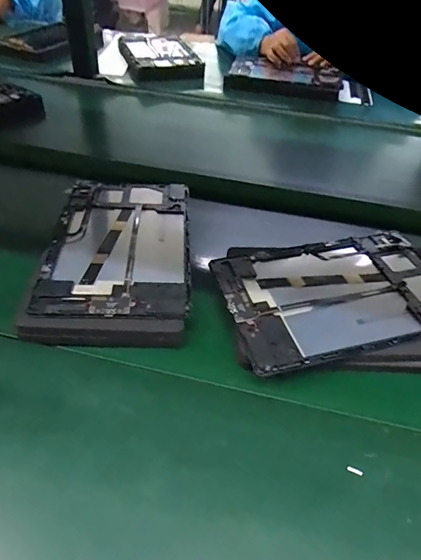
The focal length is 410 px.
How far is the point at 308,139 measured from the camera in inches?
40.09

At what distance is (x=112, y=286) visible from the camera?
0.400 m

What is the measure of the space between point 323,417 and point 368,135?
84.9cm

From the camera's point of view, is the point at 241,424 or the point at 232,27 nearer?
the point at 241,424

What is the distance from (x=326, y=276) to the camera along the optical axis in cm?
43.4

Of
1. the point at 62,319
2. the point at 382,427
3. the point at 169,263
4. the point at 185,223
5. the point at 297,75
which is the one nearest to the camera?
the point at 382,427

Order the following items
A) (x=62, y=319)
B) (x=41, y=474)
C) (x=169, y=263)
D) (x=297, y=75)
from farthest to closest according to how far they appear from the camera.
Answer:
1. (x=297, y=75)
2. (x=169, y=263)
3. (x=62, y=319)
4. (x=41, y=474)

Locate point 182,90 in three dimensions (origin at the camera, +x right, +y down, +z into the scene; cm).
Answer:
(-6.2, -41.1, 88.2)

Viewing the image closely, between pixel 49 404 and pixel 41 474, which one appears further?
pixel 49 404

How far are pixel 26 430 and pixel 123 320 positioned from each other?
118 mm

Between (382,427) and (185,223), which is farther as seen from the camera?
(185,223)

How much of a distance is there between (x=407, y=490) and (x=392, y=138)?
0.887 meters

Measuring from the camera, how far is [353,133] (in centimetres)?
99.1

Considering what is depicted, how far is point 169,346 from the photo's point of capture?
1.258 feet

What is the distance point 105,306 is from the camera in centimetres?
38.1

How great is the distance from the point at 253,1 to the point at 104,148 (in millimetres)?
462

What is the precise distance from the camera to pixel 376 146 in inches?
39.09

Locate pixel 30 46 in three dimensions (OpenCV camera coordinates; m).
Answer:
(-0.401, -0.522, 0.906)

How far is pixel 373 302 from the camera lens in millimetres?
407

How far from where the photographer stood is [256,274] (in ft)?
1.411

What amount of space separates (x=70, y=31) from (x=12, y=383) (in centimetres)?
66.1

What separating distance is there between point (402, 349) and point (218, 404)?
0.176 metres

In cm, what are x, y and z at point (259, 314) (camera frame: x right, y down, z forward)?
(4.7, 3.3, 38.6)
